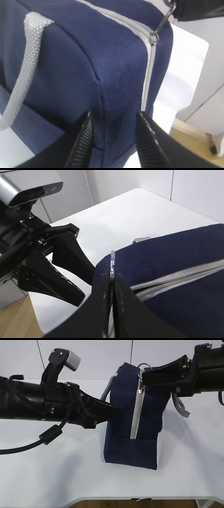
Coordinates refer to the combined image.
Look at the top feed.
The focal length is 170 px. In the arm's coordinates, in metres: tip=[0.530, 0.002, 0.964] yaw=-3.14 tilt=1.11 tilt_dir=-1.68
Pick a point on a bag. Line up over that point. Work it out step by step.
Bag: at (105, 52)
Going straight down, the gripper lands at: (115, 129)
Offset right in the image: about -0.018 m
Offset up in the image: about 0.027 m
Image right, in the arm's axes = (cos(yaw), sin(yaw)) = (cos(-3.14), sin(-3.14)) = (-1.000, -0.002)
Image up, in the arm's axes = (-sin(yaw), cos(yaw)) = (0.002, -1.000)
Move = offset right * image right + offset up * image up = -0.018 * (-1.000, -0.002) + 0.027 * (0.002, -1.000) = (0.018, -0.027) m
Target = tip + move = (0.530, 0.002) + (0.018, -0.027) = (0.548, -0.025) m
Length of the move = sqrt(0.018^2 + (-0.027)^2) = 0.032 m
Lined up before moving (within 0.02 m)? 0.032 >= 0.02, so no
